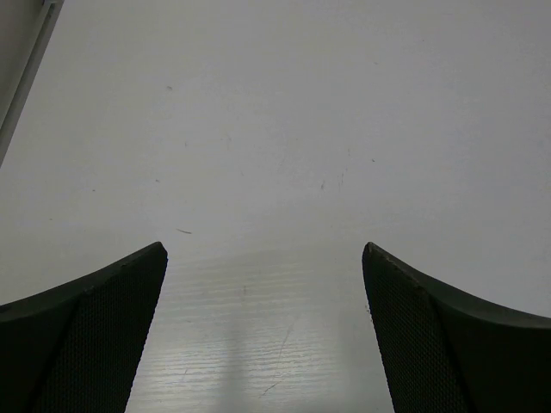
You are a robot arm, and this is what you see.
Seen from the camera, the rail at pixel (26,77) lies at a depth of 13.9 inches.
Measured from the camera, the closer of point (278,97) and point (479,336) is point (479,336).
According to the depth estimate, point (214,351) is 8.3 inches from the camera.
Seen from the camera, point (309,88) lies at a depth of 12.5 inches.
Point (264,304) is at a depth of 8.8 inches.
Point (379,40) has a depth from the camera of 13.7 inches.
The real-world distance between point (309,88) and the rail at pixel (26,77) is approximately 11.7 inches.
